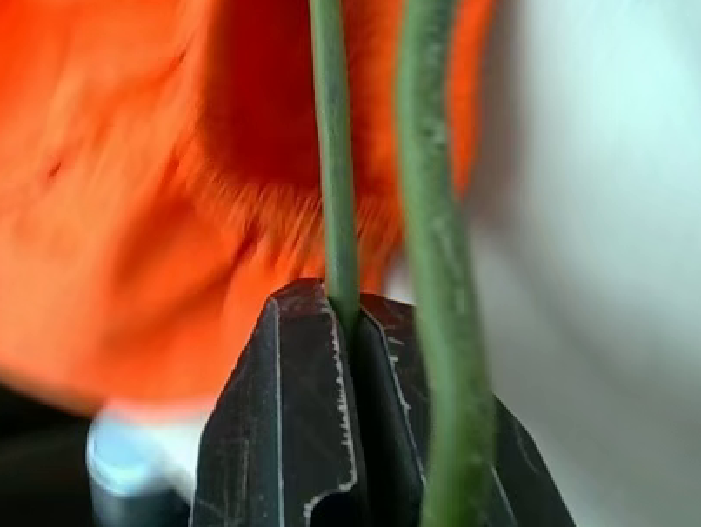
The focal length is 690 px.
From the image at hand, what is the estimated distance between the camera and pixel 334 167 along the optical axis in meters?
0.083

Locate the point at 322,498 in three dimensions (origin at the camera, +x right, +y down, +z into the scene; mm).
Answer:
(-2, 20, 57)

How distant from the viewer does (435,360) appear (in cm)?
6.2

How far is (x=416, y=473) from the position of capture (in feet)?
0.202

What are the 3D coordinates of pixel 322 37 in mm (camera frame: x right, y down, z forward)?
(-3, -26, 79)

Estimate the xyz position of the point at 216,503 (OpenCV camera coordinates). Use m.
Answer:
(-0.012, 0.021, 0.060)

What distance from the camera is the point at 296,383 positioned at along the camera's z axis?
2.62 inches

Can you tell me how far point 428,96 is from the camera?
0.061 m

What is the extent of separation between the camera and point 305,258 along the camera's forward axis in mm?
100

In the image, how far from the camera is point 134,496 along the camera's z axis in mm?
400

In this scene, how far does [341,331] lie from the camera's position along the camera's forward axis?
7.5cm

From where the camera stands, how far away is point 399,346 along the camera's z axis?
7.2 centimetres
